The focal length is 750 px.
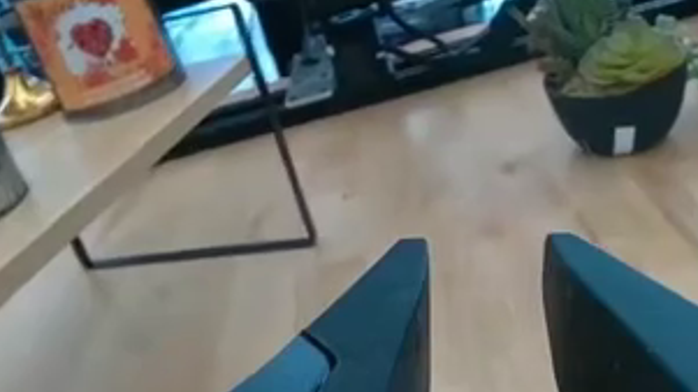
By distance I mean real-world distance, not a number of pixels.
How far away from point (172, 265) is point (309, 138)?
0.209m

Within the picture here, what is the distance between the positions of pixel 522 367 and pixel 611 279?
0.297 m

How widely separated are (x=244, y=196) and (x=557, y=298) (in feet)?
1.878

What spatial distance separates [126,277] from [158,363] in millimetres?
131

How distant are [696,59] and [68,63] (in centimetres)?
43.3

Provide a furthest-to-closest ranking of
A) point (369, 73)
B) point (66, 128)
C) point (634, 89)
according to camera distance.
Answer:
point (369, 73)
point (634, 89)
point (66, 128)

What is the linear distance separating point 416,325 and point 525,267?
14.74 inches

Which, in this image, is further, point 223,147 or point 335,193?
point 223,147

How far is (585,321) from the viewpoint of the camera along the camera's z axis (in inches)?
3.36

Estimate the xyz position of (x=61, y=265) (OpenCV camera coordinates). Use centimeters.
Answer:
(-23.5, 5.6, 64.4)

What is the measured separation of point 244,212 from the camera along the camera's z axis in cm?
62.8

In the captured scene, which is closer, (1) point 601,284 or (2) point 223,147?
(1) point 601,284

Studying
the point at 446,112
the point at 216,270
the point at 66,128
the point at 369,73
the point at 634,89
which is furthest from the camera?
the point at 369,73

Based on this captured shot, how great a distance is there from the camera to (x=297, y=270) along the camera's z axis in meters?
0.519

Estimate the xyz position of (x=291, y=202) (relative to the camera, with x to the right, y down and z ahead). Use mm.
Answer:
(-46, 5, 616)

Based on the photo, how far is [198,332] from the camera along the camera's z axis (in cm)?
48.9

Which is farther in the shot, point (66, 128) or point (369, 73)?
point (369, 73)

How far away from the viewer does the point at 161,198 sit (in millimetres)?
704

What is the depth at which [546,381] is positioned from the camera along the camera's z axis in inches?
14.05

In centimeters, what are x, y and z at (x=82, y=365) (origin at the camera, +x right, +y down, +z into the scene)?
(-16.6, 10.5, 49.6)

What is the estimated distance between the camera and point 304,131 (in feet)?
2.482

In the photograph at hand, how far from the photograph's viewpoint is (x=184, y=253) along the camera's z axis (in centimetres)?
58.5

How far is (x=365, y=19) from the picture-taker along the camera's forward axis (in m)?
0.751
